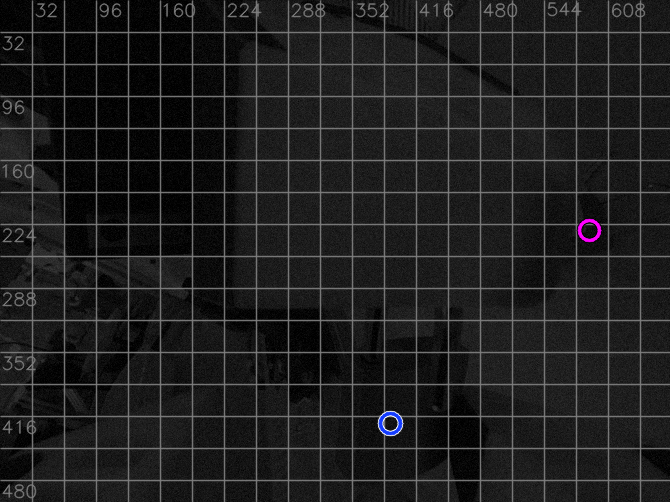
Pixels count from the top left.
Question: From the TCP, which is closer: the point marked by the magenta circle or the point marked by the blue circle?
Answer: the point marked by the blue circle

